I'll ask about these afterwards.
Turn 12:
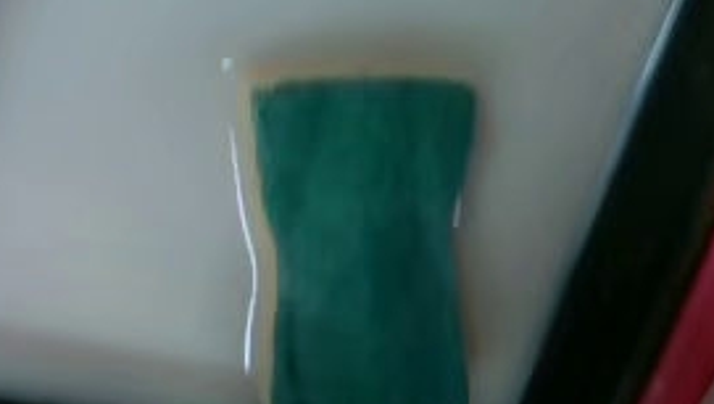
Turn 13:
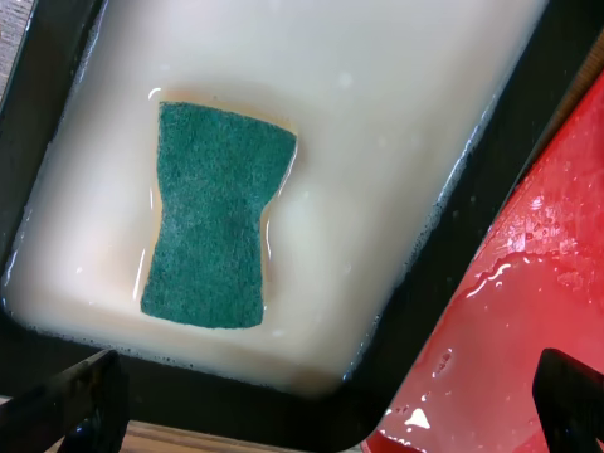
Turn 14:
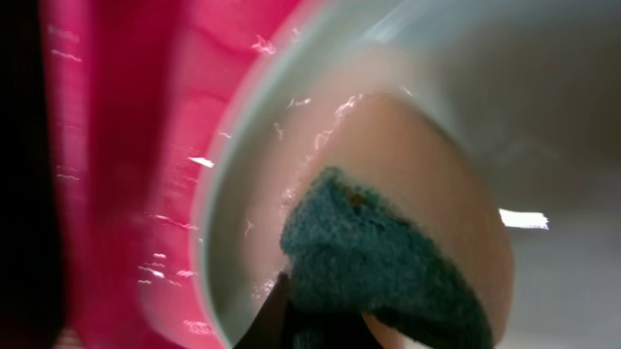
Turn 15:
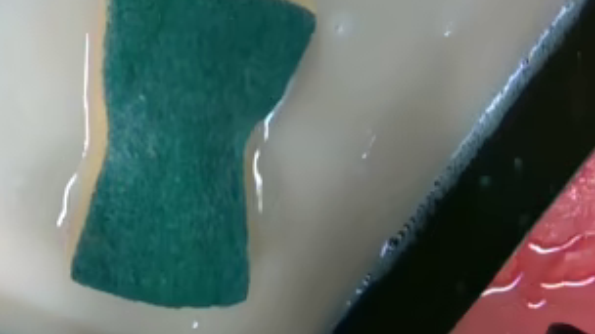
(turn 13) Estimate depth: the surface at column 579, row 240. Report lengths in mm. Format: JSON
{"result_mm": 240}

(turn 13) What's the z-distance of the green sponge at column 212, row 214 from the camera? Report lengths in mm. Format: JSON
{"result_mm": 182}

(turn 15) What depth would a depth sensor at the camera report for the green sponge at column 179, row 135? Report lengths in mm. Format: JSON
{"result_mm": 179}

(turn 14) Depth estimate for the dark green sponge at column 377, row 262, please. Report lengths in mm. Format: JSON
{"result_mm": 78}

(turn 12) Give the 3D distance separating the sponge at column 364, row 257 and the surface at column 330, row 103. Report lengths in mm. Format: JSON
{"result_mm": 40}

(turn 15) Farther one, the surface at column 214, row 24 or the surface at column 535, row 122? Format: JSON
{"result": "surface at column 535, row 122"}

